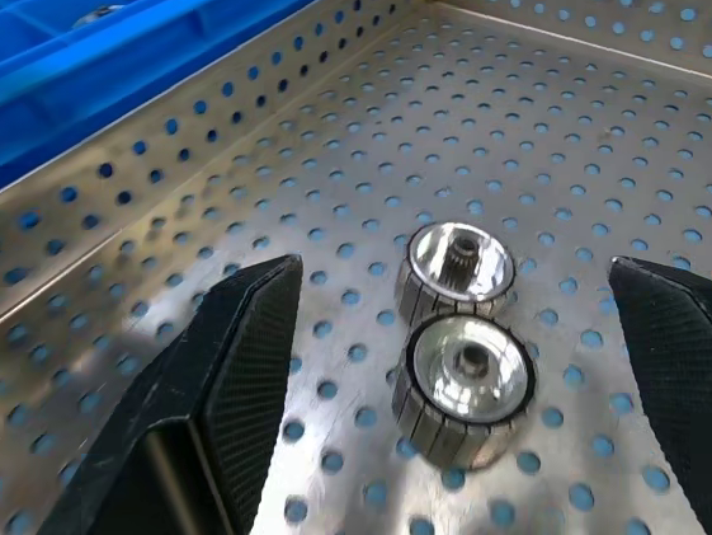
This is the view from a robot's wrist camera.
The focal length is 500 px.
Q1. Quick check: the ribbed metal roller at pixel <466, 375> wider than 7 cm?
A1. nope

